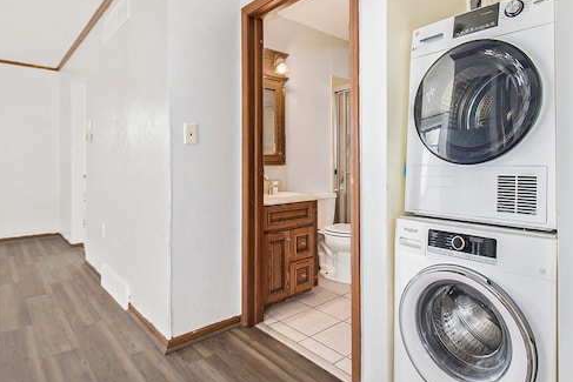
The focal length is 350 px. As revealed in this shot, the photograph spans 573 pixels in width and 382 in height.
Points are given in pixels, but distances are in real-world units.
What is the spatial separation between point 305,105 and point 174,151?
5.89 ft

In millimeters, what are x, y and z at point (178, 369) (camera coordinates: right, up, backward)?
(-548, -916, -1939)

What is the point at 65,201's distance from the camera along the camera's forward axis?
5049mm

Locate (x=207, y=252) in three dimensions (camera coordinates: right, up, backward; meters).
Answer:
(-0.48, -0.37, -2.25)

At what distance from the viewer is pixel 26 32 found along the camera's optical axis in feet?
12.5

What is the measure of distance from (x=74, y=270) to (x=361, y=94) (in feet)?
11.5

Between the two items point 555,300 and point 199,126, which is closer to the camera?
point 555,300

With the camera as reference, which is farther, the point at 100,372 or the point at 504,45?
the point at 100,372

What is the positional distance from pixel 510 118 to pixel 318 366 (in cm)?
153

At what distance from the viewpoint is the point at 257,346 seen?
215cm

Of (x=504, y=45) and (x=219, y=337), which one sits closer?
(x=504, y=45)

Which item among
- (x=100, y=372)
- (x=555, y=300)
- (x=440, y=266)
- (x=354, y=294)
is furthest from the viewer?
(x=100, y=372)

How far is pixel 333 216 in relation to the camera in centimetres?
384

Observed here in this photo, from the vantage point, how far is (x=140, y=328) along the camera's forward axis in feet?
7.88

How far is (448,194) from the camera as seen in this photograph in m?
1.32

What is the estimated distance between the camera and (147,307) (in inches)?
93.5

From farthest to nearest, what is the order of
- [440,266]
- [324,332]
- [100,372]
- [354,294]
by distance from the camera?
[324,332]
[100,372]
[354,294]
[440,266]

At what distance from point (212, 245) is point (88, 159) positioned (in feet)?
7.65

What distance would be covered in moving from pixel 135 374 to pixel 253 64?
1864 millimetres

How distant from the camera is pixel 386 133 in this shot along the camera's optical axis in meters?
1.43

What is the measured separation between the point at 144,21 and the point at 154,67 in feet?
1.23

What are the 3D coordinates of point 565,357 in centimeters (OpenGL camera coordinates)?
(82, -49, -101)

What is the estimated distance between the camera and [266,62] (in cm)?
324
